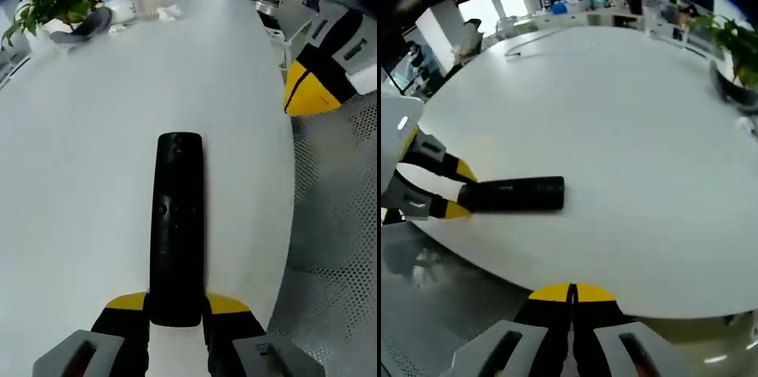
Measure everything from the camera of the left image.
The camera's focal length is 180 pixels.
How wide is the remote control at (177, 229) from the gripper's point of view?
Around 3.4 centimetres across.
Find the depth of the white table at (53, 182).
15.0 centimetres.
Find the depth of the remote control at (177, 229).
Estimated at 11.2 centimetres.
